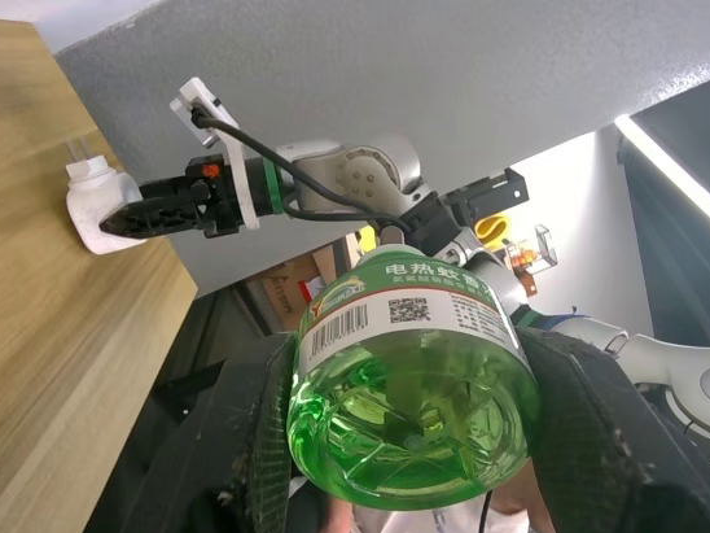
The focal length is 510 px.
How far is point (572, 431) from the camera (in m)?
0.07
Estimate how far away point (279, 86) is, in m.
0.68
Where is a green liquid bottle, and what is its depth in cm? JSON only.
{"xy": [413, 392], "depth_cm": 8.2}
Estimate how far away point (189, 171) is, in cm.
38.4
